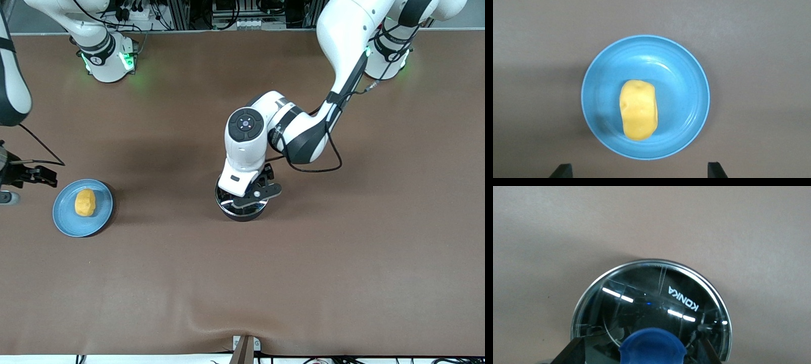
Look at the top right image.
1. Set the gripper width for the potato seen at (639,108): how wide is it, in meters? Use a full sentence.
The physical width of the potato seen at (639,108) comes out to 0.053 m.
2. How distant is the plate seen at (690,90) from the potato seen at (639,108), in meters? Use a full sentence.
The actual distance between the potato seen at (639,108) and the plate seen at (690,90) is close to 0.089 m.
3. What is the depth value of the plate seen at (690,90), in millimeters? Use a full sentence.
The plate seen at (690,90) lies at roughly 362 mm from the camera.
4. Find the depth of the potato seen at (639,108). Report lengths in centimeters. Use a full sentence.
Along the camera's viewing axis, the potato seen at (639,108) is 32.6 cm out.
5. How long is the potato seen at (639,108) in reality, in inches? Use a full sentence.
Tip to tip, the potato seen at (639,108) measures about 3.5 in.
